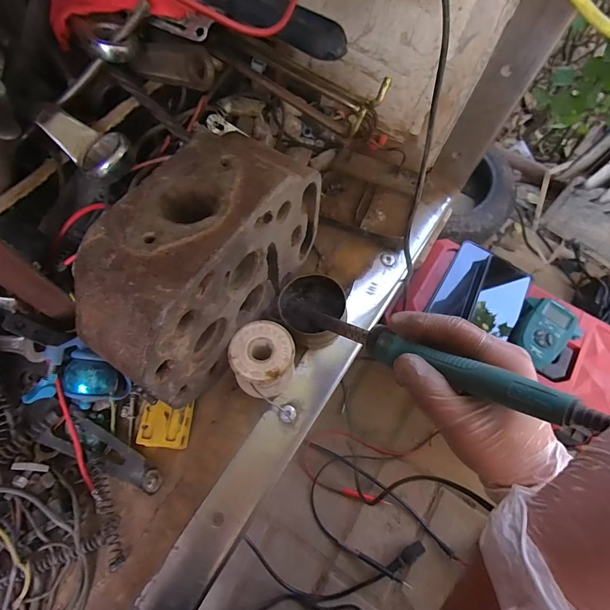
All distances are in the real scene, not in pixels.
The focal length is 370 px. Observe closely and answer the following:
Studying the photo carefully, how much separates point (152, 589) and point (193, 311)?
22.4cm

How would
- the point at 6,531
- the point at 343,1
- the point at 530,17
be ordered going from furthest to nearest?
the point at 343,1 → the point at 530,17 → the point at 6,531

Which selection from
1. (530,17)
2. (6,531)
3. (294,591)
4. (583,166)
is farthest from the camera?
(294,591)

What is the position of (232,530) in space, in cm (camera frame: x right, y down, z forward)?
(-6.1, 18.9, 30.3)

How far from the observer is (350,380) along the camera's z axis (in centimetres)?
66.0

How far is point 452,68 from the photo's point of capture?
0.36m

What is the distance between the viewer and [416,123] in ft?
1.39

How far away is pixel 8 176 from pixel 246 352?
0.764 feet

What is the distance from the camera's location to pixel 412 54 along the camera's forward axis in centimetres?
37.1

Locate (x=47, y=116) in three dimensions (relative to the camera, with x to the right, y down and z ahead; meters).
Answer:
(-0.207, -0.150, 0.297)

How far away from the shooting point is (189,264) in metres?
0.21

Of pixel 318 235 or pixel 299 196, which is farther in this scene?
pixel 318 235

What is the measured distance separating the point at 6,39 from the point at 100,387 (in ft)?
1.00

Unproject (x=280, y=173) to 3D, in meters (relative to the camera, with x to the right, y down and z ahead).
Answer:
(-0.017, -0.087, 0.250)

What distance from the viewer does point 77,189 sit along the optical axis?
317 mm

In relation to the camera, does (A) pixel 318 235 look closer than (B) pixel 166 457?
No

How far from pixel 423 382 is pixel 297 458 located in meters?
0.44

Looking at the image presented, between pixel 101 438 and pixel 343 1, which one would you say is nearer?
pixel 101 438

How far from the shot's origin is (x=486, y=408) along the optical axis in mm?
218

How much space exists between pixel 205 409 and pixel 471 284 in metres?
0.41

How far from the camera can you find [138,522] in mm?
291

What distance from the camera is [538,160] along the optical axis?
3.046 feet

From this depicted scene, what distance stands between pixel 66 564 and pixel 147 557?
6.0 cm
